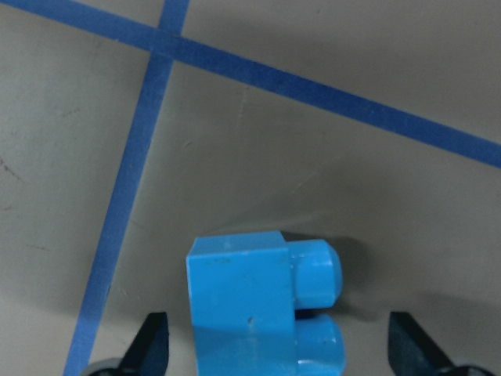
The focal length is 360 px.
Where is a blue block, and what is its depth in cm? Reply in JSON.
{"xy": [249, 280], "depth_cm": 13.1}
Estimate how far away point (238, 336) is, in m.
0.133
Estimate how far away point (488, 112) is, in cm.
15.8
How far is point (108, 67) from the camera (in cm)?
15.1
